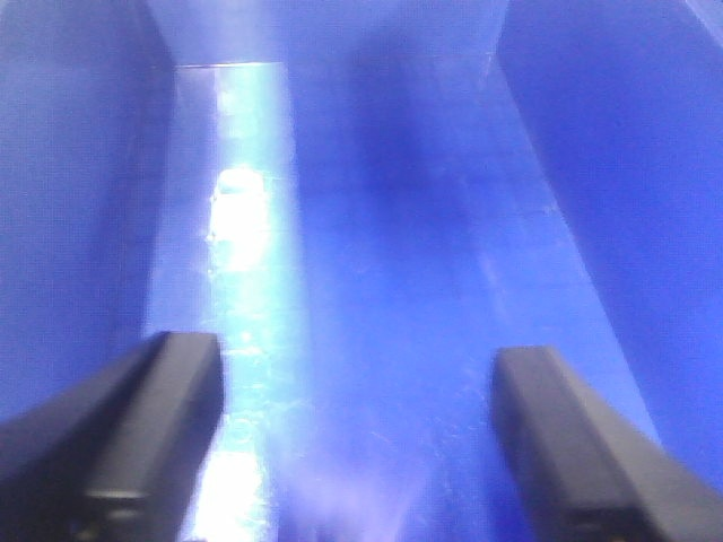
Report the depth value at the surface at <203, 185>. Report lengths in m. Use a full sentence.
In this image, the depth of the surface at <203, 185> is roughly 0.415 m.
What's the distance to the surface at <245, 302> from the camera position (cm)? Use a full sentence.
Looking through the camera, the surface at <245, 302> is about 35.7 cm away.
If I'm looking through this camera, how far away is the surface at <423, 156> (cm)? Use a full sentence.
Measured from the camera, the surface at <423, 156> is 43.8 cm away.
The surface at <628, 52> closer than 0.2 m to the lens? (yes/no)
No.
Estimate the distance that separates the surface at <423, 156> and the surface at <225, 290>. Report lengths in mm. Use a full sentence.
The straight-line distance between the surface at <423, 156> and the surface at <225, 290> is 188 mm.
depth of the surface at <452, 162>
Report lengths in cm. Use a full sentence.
The z-distance from the camera to the surface at <452, 162> is 43.5 cm.
